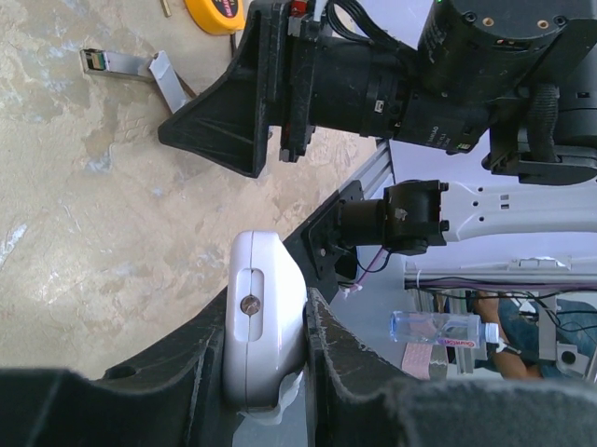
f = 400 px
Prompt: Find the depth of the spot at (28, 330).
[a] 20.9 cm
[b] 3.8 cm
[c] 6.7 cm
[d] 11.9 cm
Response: a

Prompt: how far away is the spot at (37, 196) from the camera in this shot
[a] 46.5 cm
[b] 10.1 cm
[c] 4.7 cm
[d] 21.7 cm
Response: d

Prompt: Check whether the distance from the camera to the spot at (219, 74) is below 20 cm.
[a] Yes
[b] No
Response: b

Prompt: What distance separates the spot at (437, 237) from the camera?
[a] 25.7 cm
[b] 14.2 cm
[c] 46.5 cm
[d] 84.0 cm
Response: c

